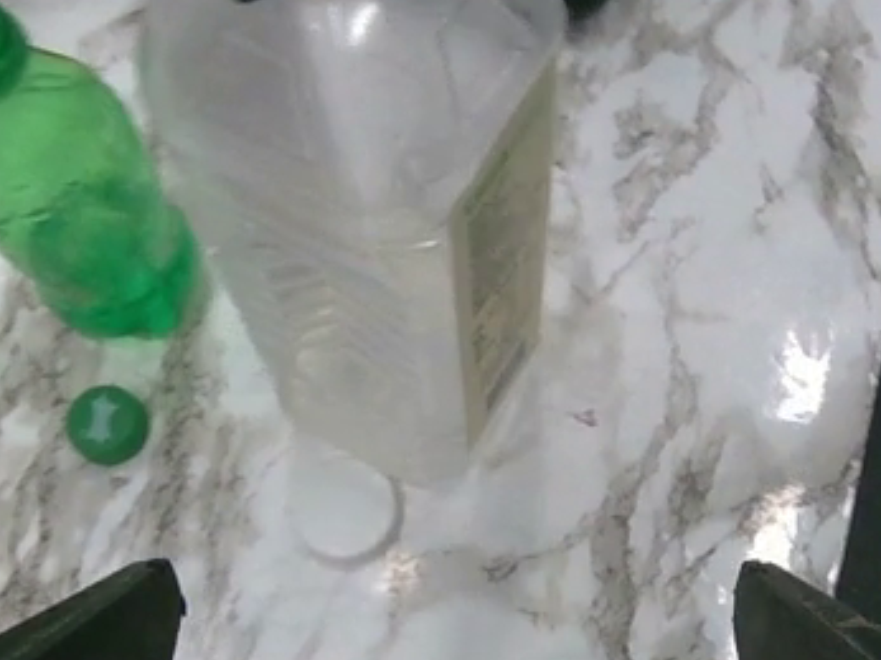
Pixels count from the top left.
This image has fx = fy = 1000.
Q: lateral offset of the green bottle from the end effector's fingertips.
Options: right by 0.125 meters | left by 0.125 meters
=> left by 0.125 meters
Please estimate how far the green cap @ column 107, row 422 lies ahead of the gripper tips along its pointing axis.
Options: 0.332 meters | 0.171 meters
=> 0.171 meters
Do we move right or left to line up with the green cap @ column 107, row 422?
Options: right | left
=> left
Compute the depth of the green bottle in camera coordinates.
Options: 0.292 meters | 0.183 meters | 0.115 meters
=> 0.292 meters
